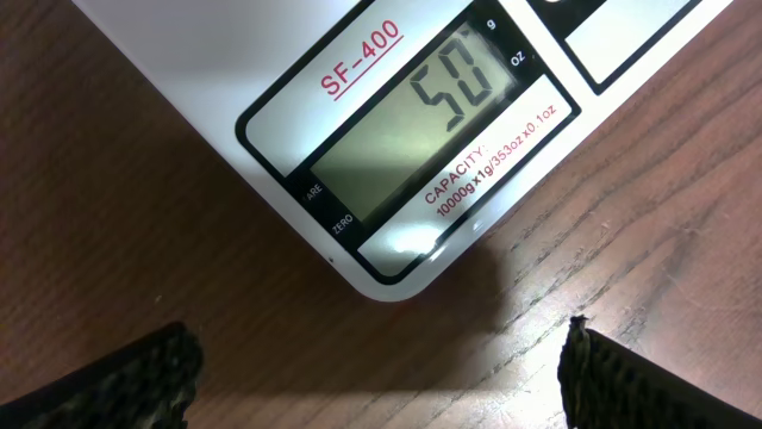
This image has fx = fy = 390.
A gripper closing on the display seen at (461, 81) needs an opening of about 1.9 centimeters.
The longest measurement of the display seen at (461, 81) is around 5.3 centimeters.
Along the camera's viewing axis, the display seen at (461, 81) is 9.5 centimeters out.
